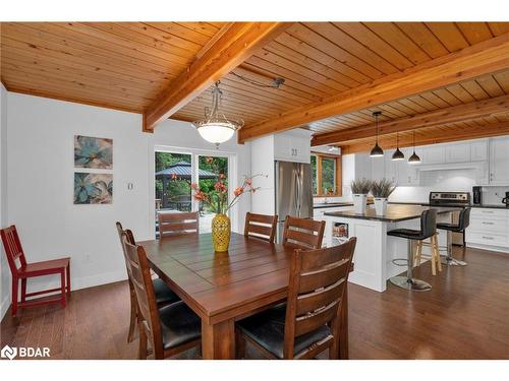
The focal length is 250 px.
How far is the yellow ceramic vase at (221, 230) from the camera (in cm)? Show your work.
Edges: (221, 213), (221, 252)
Physical span ≈ 31.4 cm
Span in pixels = 252 - 213 = 39 px
Distance from the camera = focal length × physical span / span in pixels = 250 × 31.4 / 39 = 201.3 cm
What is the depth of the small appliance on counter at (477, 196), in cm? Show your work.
Edges: (477, 185), (477, 205)
Physical span ≈ 41.7 cm
Span in pixels = 205 - 185 = 20 px
Distance from the camera = focal length × physical span / span in pixels = 250 × 41.7 / 20 = 521.2 cm
